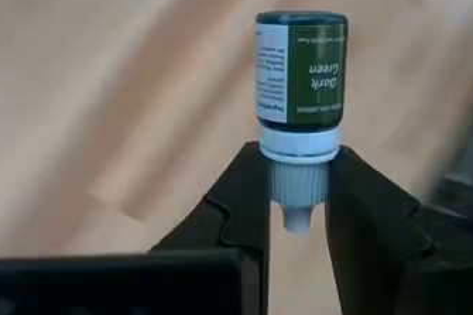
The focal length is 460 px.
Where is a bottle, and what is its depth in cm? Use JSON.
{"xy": [300, 81], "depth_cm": 8.9}
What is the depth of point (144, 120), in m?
0.319
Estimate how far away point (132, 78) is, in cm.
31.0
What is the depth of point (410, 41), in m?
0.487
